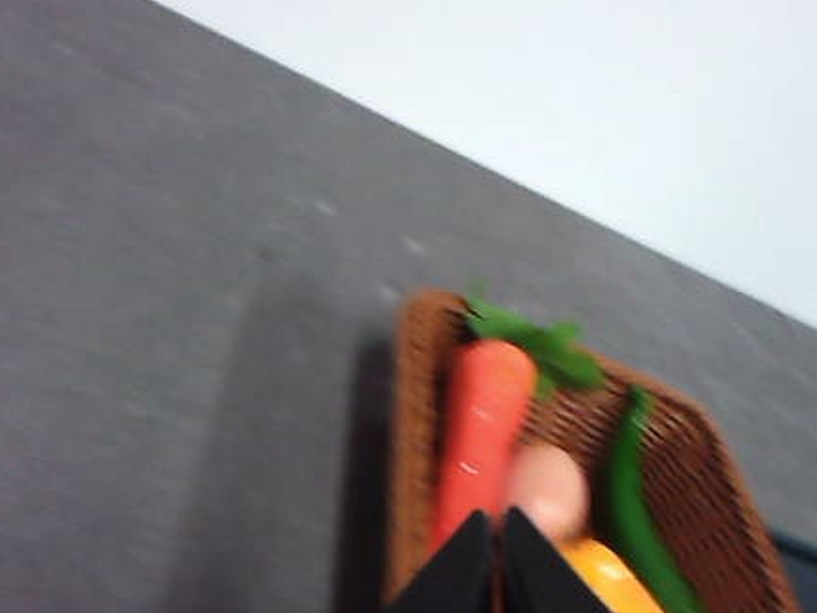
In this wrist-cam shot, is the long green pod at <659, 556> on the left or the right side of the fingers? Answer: Right.
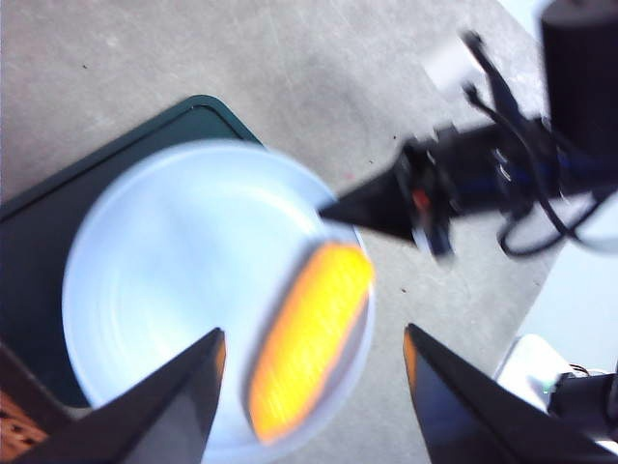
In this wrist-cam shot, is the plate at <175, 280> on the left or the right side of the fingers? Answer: Left.
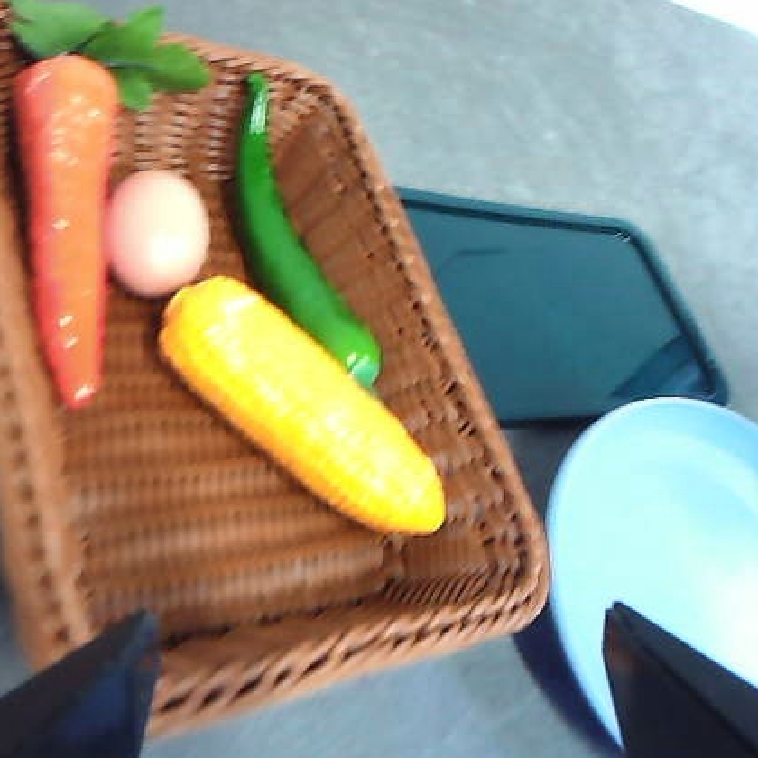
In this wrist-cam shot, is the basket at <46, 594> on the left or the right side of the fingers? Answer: Left.
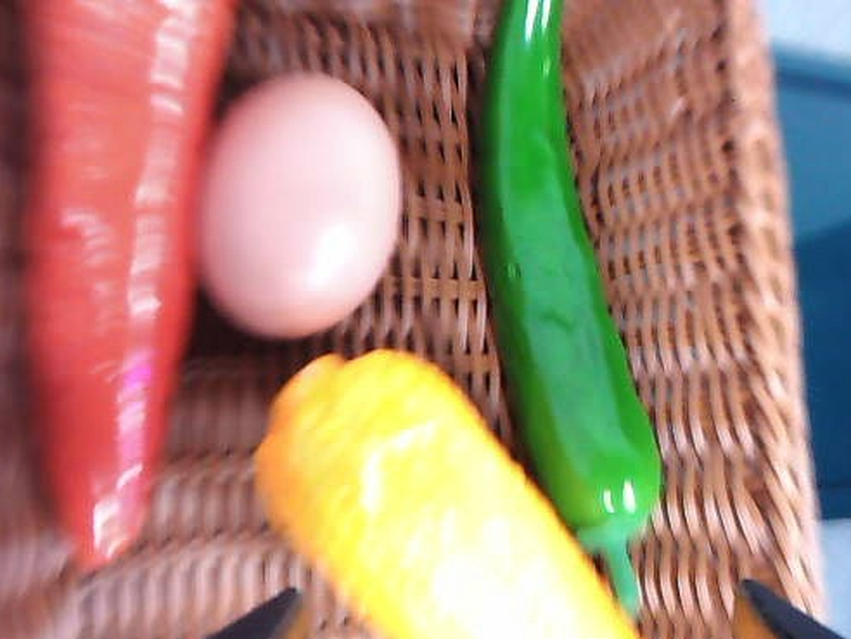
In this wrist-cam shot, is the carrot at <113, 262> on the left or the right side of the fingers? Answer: Left.
